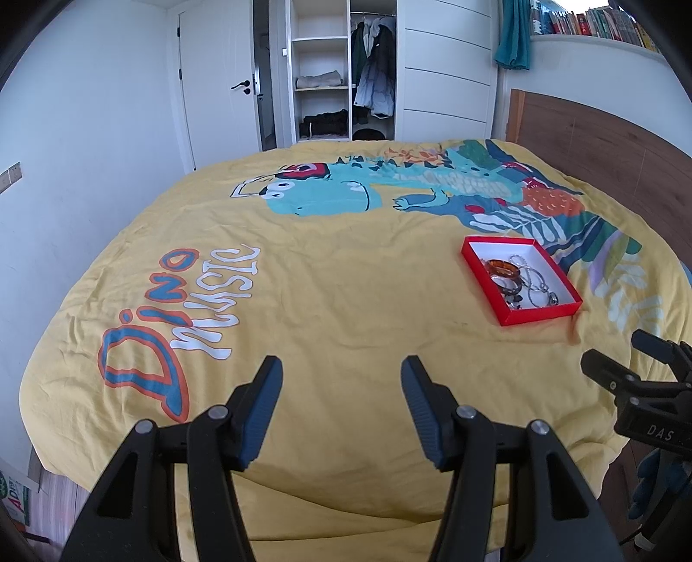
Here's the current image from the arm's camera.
(1) Where along the depth axis is pixel x=209, y=139, counting from the camera? (in cm) Round it.
Solution: 179 centimeters
(2) Tell me how far into the scene pixel x=344, y=113 sits, measured from the camera. (in cm) Round it.
Solution: 152 centimeters
(3) ok so pixel x=190, y=88 and pixel x=441, y=381, which one is further away from the camera in this shot
Solution: pixel x=190, y=88
(4) Is pixel x=186, y=243 in excess of 40 centimeters from the lens?
Solution: yes
(5) what is distance of pixel x=520, y=103 to the camera
(in cm) Round it.
Solution: 103 centimeters
(6) Estimate depth: pixel x=290, y=241. (in cm) Round it.
Solution: 55 centimeters
